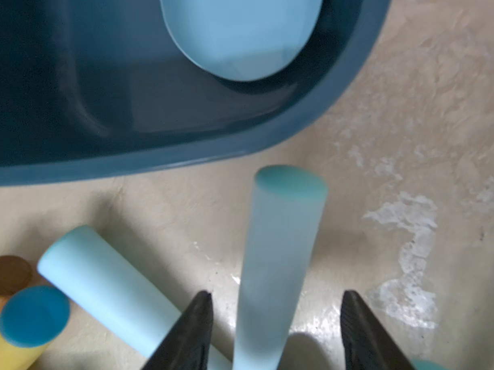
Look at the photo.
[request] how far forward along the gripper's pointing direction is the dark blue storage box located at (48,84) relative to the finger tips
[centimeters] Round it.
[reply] 7
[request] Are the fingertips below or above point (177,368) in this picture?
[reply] above
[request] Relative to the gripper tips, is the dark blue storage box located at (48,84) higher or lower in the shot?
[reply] higher
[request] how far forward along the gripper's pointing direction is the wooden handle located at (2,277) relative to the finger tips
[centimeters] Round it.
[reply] 3
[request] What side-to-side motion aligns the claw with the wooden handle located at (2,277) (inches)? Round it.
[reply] 5 to the left
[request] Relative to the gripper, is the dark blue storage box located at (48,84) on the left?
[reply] yes
